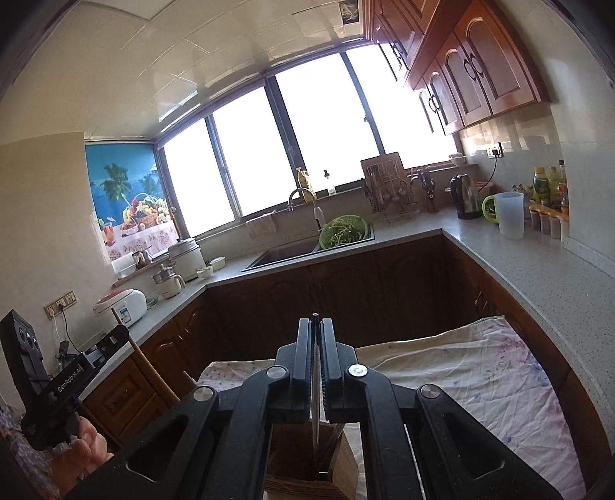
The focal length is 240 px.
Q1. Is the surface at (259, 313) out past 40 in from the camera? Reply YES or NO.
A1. YES.

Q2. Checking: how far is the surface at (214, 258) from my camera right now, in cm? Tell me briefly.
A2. From the lens, the surface at (214, 258) is about 201.3 cm away.

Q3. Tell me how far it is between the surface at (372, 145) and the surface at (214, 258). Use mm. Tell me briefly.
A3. distance from the surface at (372, 145) to the surface at (214, 258) is roughly 1641 mm

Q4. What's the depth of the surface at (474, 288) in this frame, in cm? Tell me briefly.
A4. From where the picture was taken, the surface at (474, 288) is about 73.2 cm away.

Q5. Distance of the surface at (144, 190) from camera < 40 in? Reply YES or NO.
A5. NO.

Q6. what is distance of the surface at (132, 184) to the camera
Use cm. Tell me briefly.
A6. The surface at (132, 184) has a depth from the camera of 157.9 cm.

